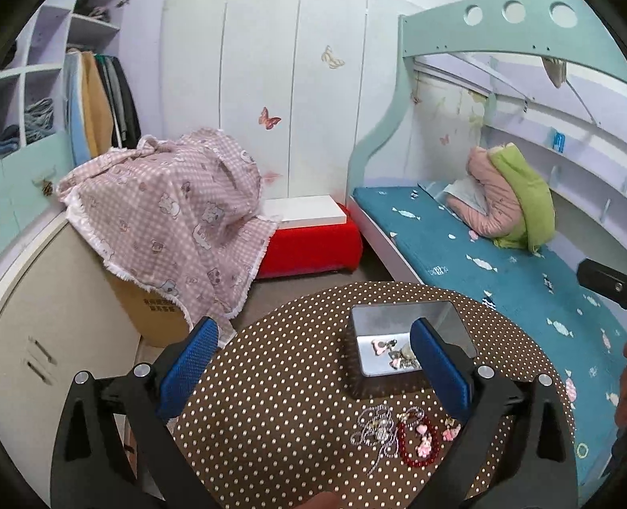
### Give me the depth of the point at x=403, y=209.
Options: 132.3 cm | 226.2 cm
132.3 cm

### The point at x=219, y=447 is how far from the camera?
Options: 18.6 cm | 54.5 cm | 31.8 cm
18.6 cm

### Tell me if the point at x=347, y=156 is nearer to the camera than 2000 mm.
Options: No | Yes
Yes

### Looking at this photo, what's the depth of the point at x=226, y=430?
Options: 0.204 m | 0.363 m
0.204 m

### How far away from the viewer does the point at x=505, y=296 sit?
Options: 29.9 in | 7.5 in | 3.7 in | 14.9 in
29.9 in

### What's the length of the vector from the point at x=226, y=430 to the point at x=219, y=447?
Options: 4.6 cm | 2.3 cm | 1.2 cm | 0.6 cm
2.3 cm

